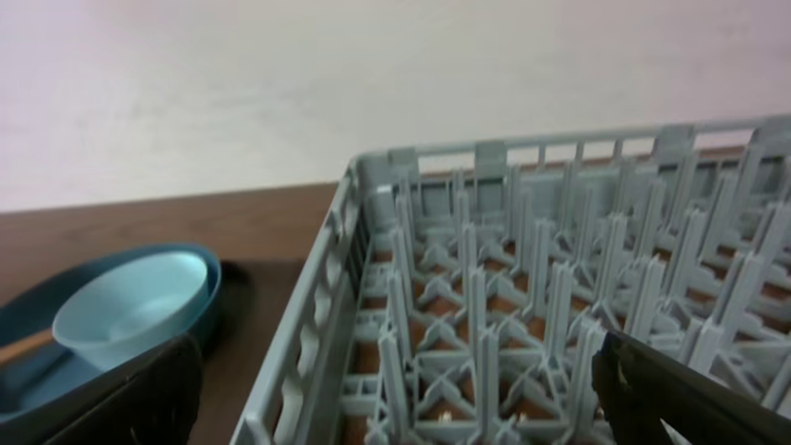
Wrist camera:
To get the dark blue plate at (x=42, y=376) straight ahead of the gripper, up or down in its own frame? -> down
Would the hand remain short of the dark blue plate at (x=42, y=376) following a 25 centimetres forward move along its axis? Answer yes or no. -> no
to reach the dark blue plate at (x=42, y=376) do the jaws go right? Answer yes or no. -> no
